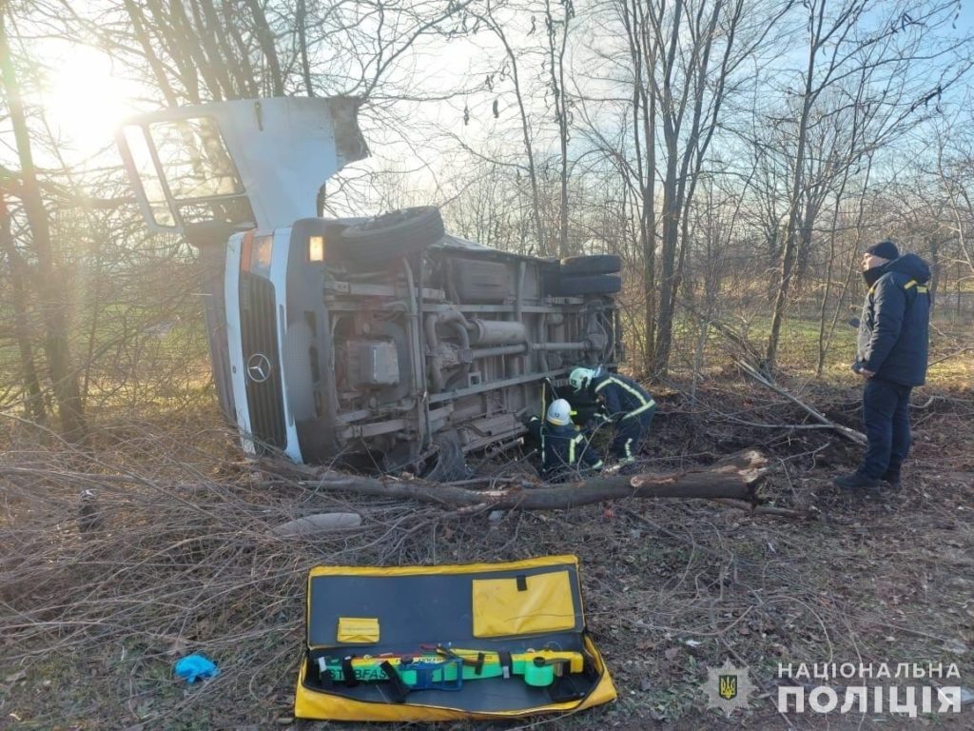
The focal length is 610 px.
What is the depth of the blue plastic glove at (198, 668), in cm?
252.9
